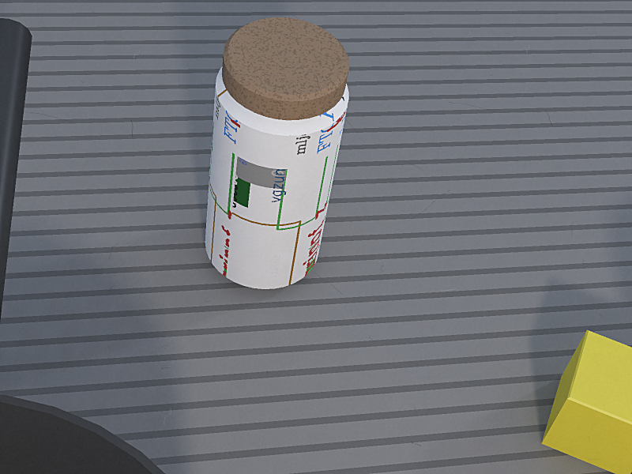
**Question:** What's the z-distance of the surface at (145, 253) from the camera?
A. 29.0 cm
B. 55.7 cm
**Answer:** B

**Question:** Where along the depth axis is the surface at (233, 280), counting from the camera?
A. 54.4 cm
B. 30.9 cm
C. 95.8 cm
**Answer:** A

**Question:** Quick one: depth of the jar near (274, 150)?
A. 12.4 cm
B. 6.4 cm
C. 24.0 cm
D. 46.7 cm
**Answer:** D

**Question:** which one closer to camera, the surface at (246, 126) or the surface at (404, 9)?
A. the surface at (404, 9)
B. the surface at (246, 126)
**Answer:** B

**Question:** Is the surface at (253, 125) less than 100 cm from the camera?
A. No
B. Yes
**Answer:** B

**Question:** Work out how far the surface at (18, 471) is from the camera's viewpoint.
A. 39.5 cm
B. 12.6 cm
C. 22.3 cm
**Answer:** A

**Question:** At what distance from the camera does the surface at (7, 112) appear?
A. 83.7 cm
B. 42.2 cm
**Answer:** B

